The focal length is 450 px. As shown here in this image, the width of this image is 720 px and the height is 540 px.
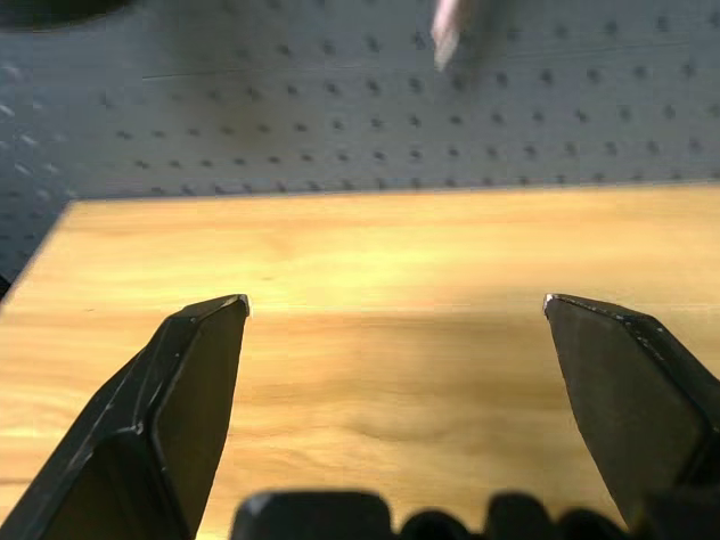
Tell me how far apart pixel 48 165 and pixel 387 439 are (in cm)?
30.0

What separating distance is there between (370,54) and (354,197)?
10.2 centimetres

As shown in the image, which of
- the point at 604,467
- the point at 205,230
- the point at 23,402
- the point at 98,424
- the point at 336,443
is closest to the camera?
the point at 98,424

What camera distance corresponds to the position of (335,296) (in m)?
0.264

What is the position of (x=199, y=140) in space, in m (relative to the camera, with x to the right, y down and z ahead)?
(-0.102, -0.082, 0.284)

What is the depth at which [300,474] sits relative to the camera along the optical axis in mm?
201

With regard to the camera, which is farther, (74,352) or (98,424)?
(74,352)

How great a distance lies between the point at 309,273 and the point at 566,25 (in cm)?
18.8

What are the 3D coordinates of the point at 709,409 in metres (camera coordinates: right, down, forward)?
(0.048, 0.019, 0.061)

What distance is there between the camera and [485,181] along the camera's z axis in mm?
285

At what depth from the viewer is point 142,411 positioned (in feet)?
0.201

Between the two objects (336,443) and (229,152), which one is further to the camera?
(229,152)

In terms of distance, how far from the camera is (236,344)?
0.097 metres

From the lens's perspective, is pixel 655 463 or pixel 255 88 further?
pixel 255 88

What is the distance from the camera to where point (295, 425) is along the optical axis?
0.216 meters

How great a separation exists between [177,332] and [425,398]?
164mm

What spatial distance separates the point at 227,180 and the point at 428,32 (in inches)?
6.43

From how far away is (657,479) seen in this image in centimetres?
6.8

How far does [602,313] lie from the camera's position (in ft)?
0.274

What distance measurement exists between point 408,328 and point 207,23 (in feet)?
0.620

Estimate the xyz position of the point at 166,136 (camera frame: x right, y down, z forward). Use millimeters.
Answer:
(-123, -85, 284)

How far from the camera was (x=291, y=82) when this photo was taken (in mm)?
247

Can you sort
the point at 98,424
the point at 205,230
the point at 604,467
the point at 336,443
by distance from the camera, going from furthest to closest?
the point at 205,230
the point at 336,443
the point at 604,467
the point at 98,424
